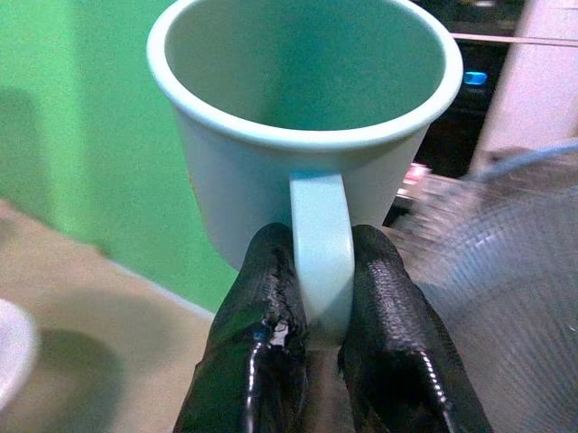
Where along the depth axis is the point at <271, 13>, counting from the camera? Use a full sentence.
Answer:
From the look of it, the point at <271, 13> is 4.7 in from the camera.
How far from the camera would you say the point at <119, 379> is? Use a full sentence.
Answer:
The z-distance from the camera to the point at <119, 379> is 11.2 in.
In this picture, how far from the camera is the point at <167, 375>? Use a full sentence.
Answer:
Relative to the camera, the point at <167, 375> sits at a depth of 11.6 in.
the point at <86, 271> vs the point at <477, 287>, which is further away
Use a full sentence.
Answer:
Of the two, the point at <86, 271> and the point at <477, 287>, the farther is the point at <86, 271>.
